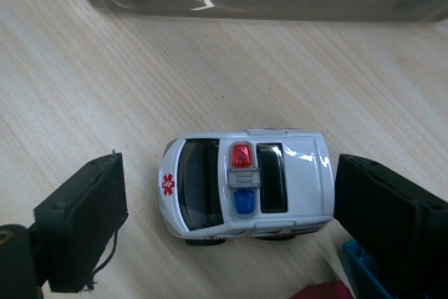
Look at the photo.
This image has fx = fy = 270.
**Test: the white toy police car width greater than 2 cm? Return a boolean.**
true

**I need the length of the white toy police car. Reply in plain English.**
Maybe 5.8 cm.

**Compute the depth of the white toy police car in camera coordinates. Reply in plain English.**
Roughly 8.3 cm from the viewpoint.

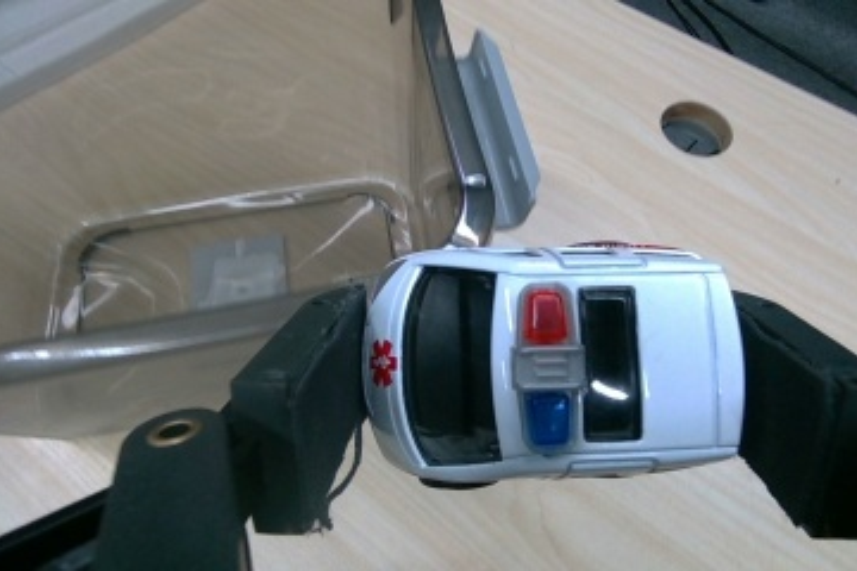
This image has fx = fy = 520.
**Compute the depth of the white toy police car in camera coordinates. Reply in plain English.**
Roughly 7.3 cm from the viewpoint.

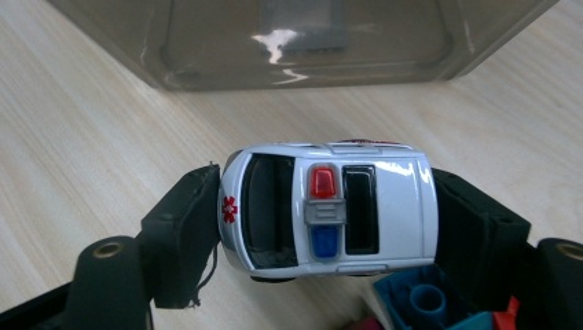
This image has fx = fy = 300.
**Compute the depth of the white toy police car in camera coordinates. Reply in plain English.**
Roughly 7.3 cm from the viewpoint.

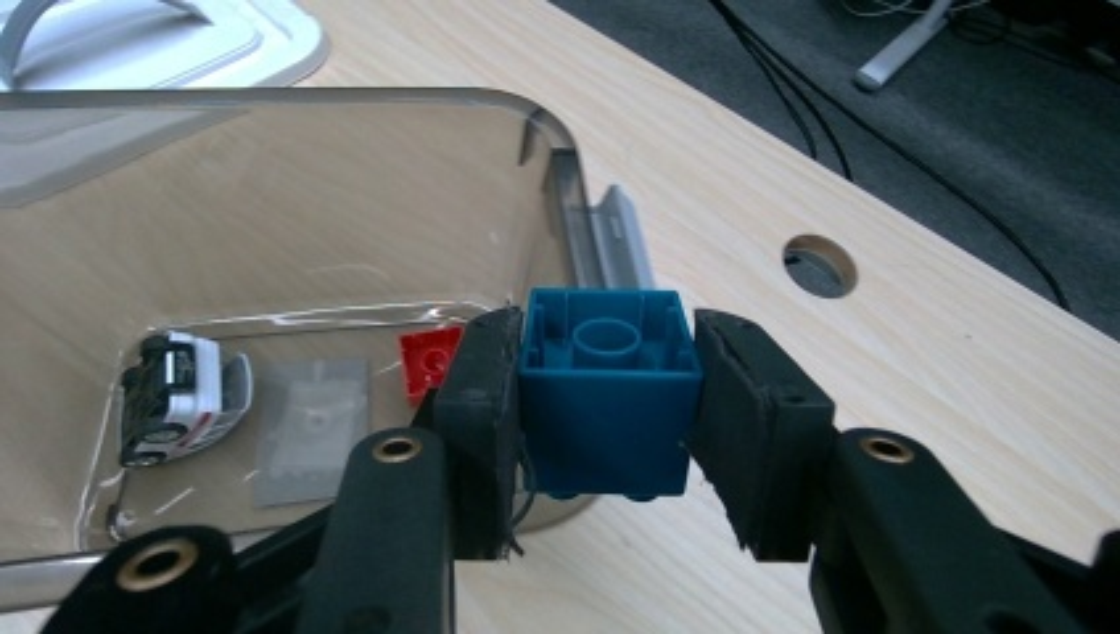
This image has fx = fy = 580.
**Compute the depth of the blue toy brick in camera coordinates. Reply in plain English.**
Roughly 9.5 cm from the viewpoint.

